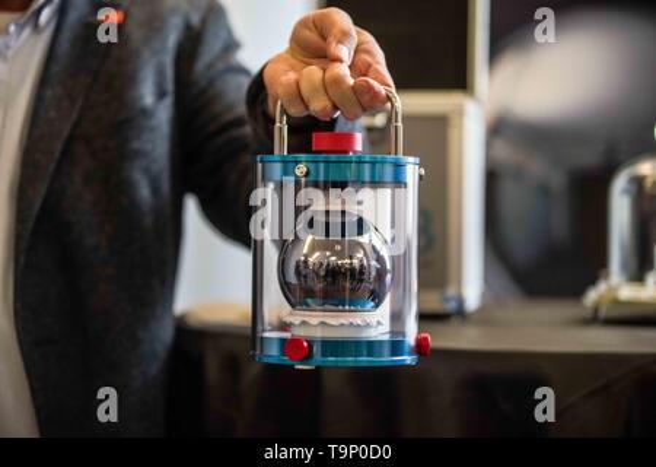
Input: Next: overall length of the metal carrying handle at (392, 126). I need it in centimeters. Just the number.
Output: 10.7
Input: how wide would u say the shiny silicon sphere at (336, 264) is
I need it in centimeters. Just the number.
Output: 9.4
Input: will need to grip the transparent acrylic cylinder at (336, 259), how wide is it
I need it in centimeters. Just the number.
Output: 13.4
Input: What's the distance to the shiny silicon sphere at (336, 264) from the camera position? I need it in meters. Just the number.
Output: 1.420
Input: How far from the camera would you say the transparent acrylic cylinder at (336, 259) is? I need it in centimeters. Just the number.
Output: 142.2
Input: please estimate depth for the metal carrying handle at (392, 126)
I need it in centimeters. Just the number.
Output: 144.5
